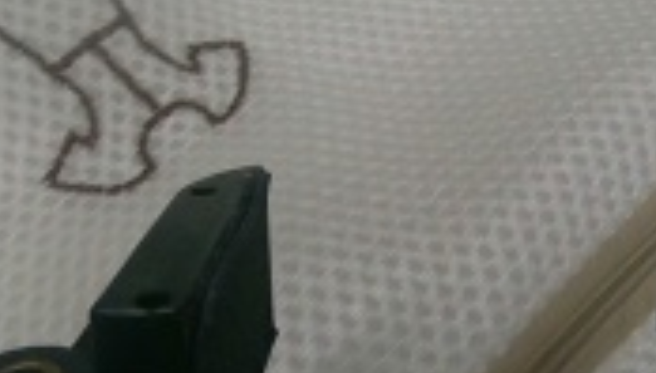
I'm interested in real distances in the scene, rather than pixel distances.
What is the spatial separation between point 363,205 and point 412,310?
25 millimetres

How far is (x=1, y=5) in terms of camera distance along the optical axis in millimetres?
183

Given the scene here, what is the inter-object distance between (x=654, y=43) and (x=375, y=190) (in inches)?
2.86

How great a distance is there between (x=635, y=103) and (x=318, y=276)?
3.02 inches

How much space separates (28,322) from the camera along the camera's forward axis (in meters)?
0.153

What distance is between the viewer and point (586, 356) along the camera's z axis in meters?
0.145

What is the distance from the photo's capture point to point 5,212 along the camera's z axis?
0.168 metres

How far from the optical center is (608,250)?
15.4 centimetres

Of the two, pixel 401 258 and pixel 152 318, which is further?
pixel 401 258

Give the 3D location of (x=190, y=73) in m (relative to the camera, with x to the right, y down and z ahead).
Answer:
(-0.030, -0.025, 0.182)

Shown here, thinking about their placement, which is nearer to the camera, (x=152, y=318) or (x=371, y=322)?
(x=152, y=318)

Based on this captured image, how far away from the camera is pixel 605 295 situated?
149 mm

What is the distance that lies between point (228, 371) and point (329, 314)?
0.226 ft

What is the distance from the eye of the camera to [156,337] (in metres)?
0.072

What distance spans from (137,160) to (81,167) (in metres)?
0.011

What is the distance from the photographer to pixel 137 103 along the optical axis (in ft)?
0.587

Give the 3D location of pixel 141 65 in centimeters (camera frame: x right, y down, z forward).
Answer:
(-4.0, -2.6, 18.2)

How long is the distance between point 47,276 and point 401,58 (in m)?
0.088

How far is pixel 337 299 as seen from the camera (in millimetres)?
152

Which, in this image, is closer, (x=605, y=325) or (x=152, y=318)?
(x=152, y=318)

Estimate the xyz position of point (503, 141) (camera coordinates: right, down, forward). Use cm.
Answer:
(3.7, -0.9, 16.8)
